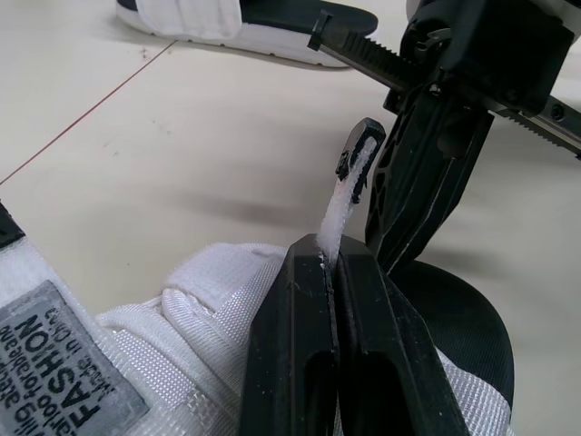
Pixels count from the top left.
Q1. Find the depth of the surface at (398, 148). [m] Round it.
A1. ~0.12 m

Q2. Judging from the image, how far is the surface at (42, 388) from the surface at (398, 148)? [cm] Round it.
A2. ~12 cm

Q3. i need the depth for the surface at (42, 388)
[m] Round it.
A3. ~0.06 m

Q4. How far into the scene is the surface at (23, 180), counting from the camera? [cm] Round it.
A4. ~20 cm

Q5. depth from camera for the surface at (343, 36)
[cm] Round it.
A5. ~13 cm

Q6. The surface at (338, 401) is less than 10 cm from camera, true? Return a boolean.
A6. true

